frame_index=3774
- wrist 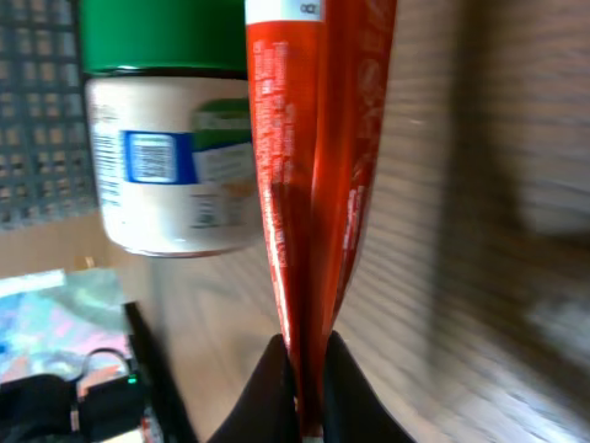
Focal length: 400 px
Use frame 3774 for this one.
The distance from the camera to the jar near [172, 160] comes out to 125 mm.
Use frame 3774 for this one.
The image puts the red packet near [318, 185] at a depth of 76 mm.
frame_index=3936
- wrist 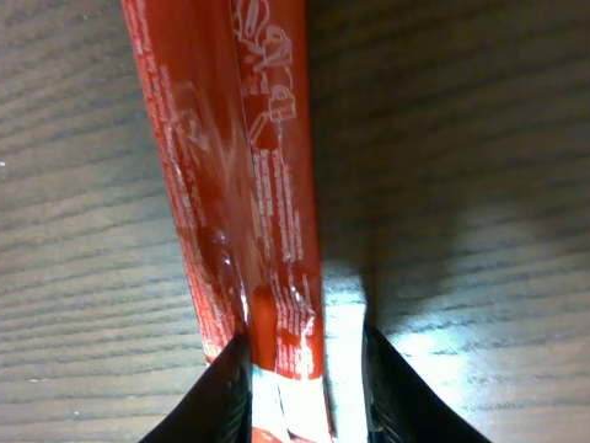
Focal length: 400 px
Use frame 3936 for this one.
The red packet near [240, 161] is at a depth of 80 mm.
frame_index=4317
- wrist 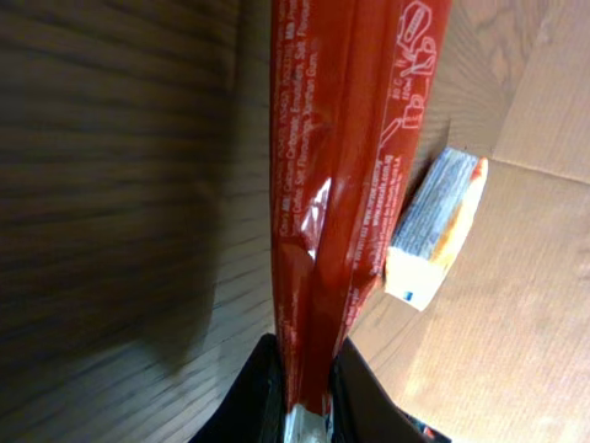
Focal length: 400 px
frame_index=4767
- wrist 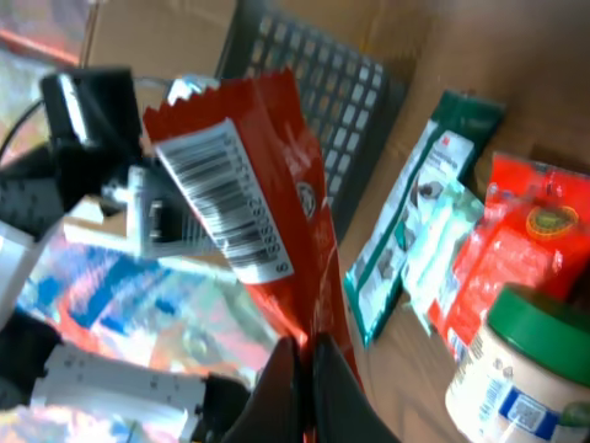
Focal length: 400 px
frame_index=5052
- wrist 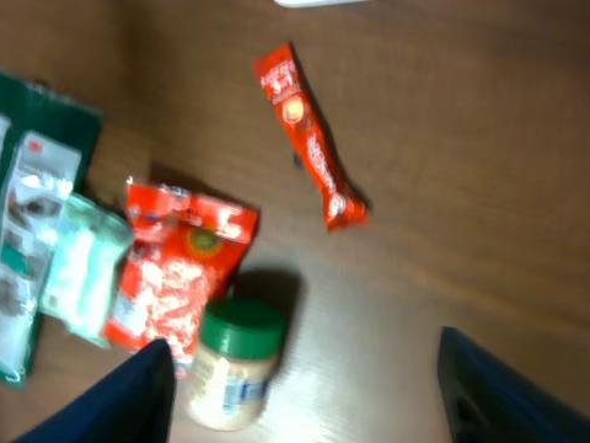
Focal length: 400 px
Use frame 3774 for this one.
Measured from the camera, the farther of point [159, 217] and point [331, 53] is point [159, 217].
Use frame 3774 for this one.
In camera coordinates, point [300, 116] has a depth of 73 mm.
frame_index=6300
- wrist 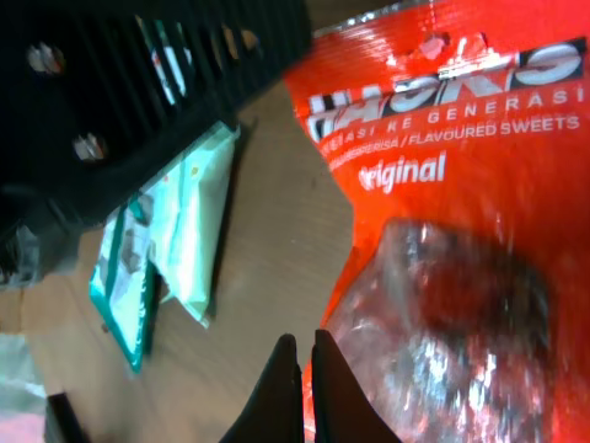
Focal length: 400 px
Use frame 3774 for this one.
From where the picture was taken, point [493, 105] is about 83 mm away.
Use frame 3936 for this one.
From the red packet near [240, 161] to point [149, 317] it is 50 mm.
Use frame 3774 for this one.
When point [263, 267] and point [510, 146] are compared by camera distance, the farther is point [263, 267].
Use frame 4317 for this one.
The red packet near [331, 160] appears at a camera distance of 66 mm.
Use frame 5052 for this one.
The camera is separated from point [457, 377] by 83 mm.
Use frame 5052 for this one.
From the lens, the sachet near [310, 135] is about 313 mm away.
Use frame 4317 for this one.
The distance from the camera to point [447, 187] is 204 mm.
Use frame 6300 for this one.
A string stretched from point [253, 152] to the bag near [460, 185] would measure 151 mm.
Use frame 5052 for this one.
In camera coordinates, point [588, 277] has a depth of 291 mm.
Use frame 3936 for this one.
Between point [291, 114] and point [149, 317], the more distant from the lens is point [149, 317].
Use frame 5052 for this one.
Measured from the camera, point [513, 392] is 64 mm away.
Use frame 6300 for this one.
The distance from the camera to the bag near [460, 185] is 97 mm.
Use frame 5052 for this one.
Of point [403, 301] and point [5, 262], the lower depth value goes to point [403, 301].
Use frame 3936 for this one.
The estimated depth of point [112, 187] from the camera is 87 mm.
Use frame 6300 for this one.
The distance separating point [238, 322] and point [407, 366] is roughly 155 mm.
